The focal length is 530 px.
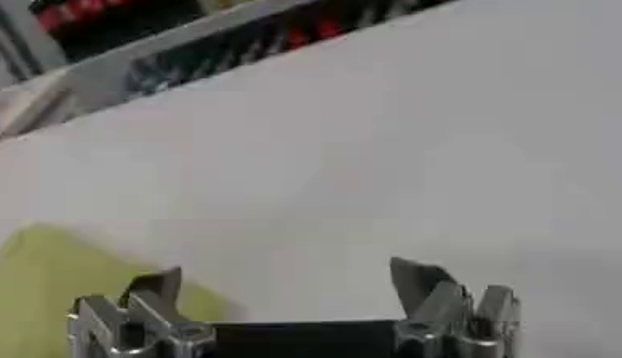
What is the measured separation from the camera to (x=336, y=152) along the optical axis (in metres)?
0.419

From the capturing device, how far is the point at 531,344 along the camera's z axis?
242 mm

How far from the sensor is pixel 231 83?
0.614 meters

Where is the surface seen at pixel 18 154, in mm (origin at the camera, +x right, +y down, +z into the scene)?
(-410, -35, 714)

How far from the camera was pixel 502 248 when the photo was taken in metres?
0.289

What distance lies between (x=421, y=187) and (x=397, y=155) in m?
0.044

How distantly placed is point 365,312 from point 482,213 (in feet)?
0.297

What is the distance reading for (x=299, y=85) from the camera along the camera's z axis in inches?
21.29

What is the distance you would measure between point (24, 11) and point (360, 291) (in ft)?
6.852

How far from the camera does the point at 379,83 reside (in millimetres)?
481

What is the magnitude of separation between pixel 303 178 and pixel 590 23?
0.261 meters

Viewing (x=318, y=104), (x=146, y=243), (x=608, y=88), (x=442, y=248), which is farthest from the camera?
(x=318, y=104)

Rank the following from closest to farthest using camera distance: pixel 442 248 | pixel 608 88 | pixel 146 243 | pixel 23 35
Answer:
pixel 442 248
pixel 608 88
pixel 146 243
pixel 23 35

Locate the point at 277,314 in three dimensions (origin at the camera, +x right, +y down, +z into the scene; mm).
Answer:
(-20, 78, 310)

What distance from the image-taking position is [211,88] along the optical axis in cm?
62.7

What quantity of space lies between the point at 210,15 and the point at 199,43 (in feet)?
0.886

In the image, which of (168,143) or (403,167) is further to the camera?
(168,143)

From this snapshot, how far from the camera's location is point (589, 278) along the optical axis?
0.257 m

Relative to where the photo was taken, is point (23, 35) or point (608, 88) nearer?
point (608, 88)

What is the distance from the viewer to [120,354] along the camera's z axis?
0.423ft

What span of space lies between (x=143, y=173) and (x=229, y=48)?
0.935 metres

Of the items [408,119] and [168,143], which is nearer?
[408,119]

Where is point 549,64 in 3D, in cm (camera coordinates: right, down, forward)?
(17.9, -8.6, 40.7)
